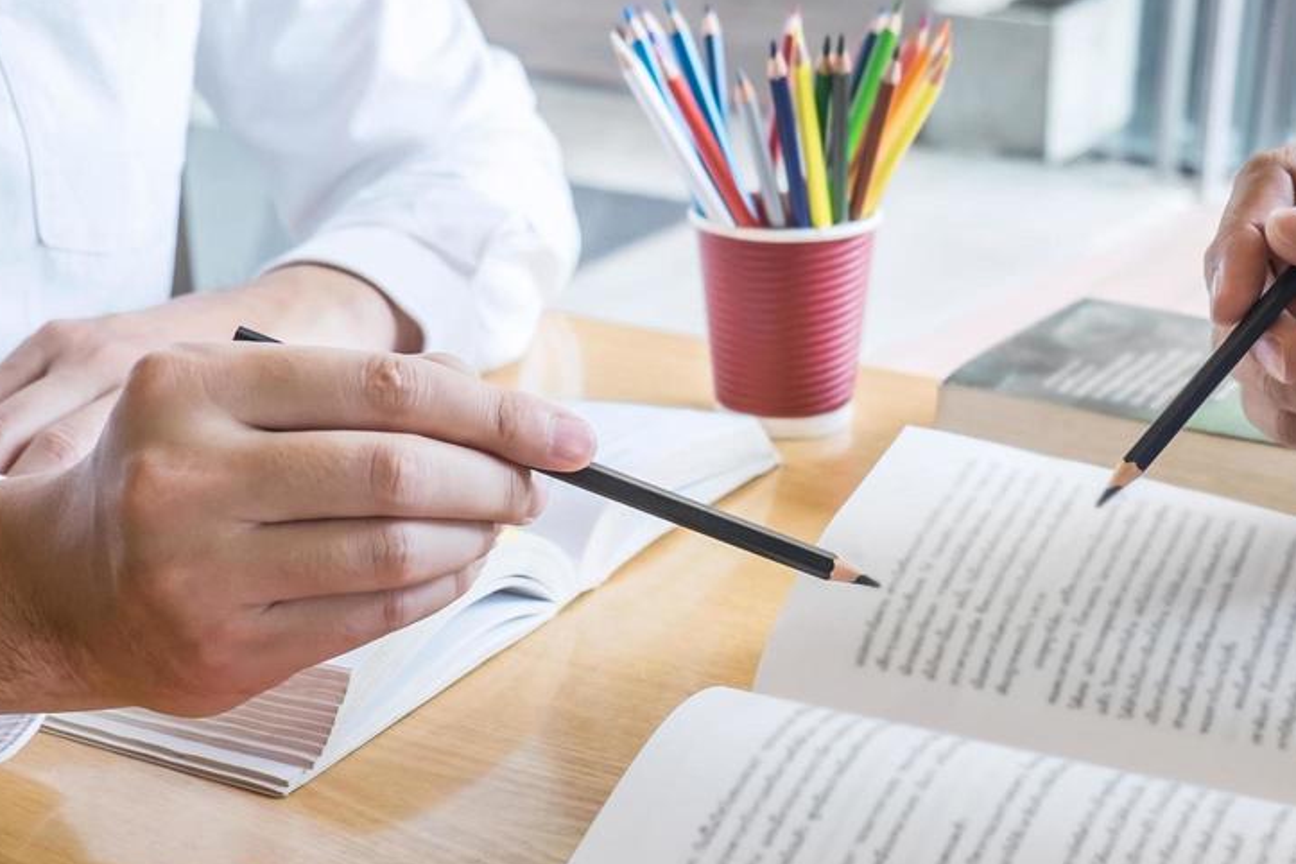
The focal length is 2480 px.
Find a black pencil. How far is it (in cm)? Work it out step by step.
Position in the image: (685, 511)
Endpoints: (237, 332), (875, 585)
Size in the image = √((875 - 237)² + (585 - 332)²) = 686 px
Actual size ≈ 15.4 cm
Depth = focal length · actual size / size in the image = 2480 · 15.4 / 686 = 55.7 cm
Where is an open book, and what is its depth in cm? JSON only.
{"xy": [1051, 820], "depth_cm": 50.5}
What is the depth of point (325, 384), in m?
0.523
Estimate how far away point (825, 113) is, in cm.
75.1
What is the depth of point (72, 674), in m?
0.556
